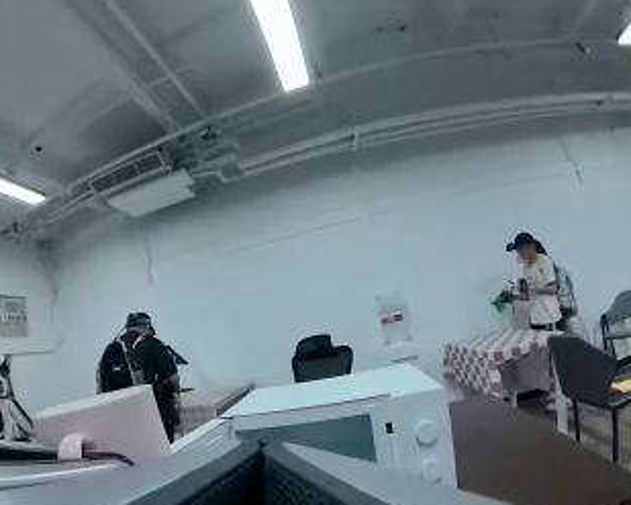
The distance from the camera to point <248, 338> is 296 centimeters.
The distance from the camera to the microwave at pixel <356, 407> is 53 centimeters.
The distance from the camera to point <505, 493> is 49 centimeters.
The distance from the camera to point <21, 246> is 306 centimeters.
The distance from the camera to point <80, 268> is 342 centimeters.
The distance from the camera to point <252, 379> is 285 centimeters.
